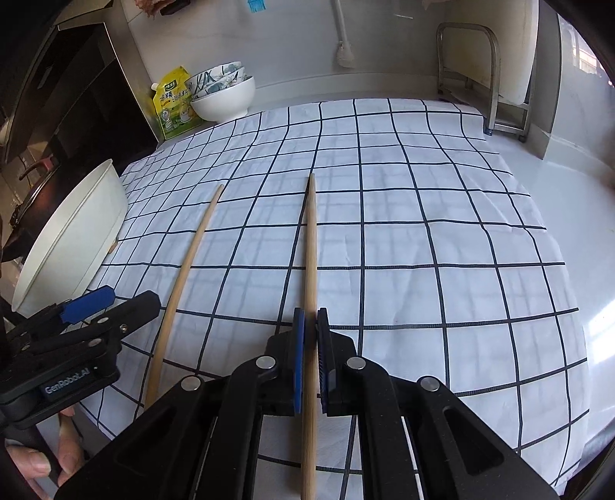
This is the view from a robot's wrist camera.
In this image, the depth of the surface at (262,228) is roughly 0.18 m.
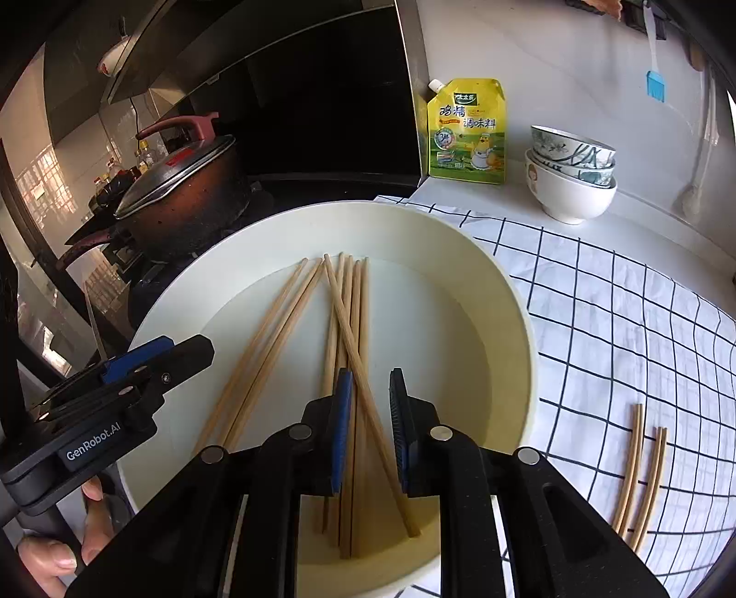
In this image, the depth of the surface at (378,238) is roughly 0.25 m.
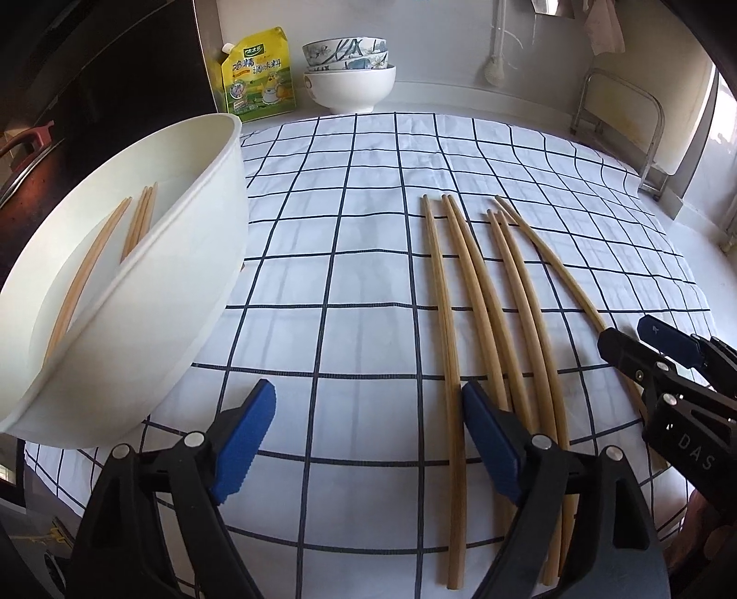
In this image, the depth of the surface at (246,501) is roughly 0.09 m.
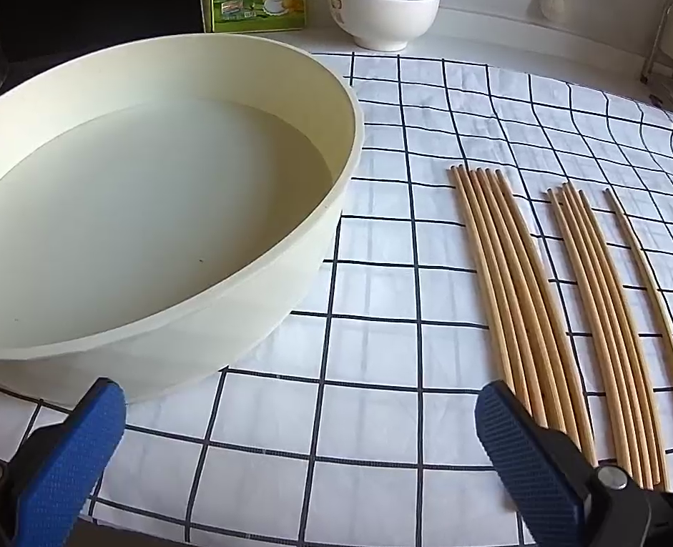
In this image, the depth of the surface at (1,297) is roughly 0.20 m.
